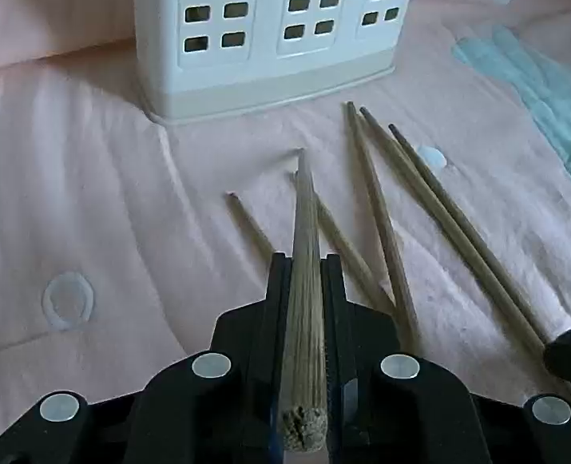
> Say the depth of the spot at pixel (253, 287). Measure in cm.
23 centimeters
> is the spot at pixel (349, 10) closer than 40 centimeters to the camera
yes
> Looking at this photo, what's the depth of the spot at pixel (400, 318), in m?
0.22 meters
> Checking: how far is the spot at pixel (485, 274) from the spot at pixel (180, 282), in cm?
15 centimeters
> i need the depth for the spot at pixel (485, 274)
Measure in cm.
24 centimeters
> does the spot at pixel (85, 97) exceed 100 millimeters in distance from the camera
yes
